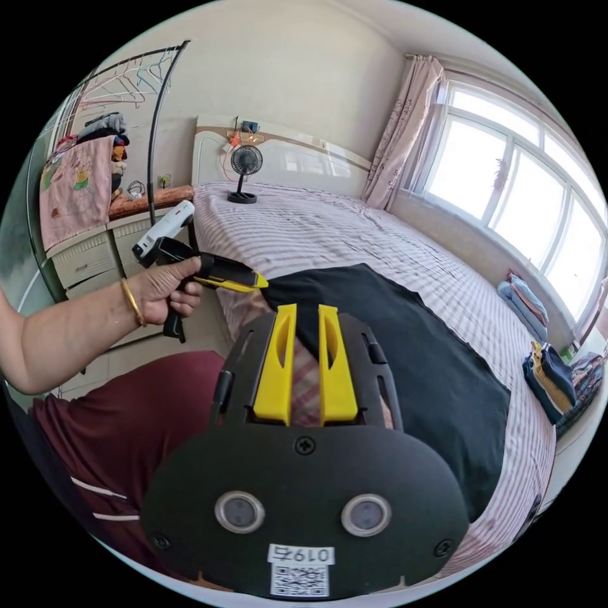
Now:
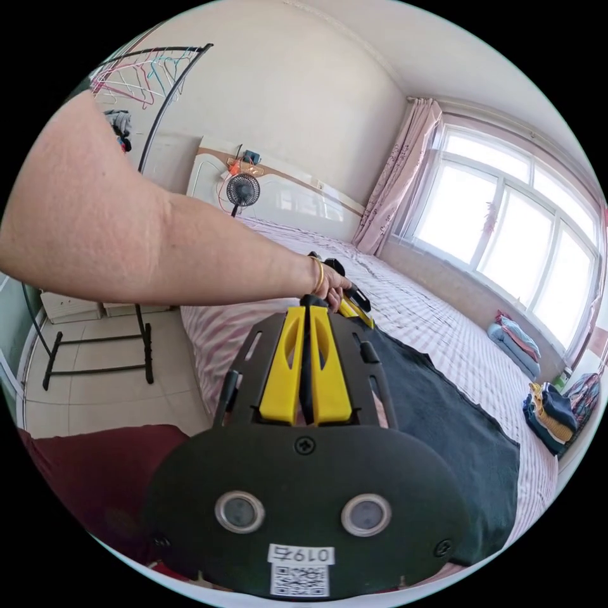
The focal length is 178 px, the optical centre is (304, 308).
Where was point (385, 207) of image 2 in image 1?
[392, 161]
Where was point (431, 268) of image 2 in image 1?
[442, 222]
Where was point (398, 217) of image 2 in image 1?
[406, 171]
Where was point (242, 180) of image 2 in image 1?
[244, 150]
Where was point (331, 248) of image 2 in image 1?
[338, 205]
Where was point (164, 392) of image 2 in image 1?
[195, 348]
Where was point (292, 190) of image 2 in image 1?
[295, 152]
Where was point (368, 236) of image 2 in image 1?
[376, 191]
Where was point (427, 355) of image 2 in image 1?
[418, 294]
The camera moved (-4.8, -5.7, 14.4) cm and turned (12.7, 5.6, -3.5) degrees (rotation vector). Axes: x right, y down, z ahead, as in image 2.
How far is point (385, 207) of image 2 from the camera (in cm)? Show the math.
Match in image 1: (392, 161)
Lens distortion: too large to triangulate
Depth: about 259.3 cm
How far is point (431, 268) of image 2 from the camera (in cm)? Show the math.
Match in image 1: (442, 222)
Lens distortion: too large to triangulate
Depth: about 243.3 cm
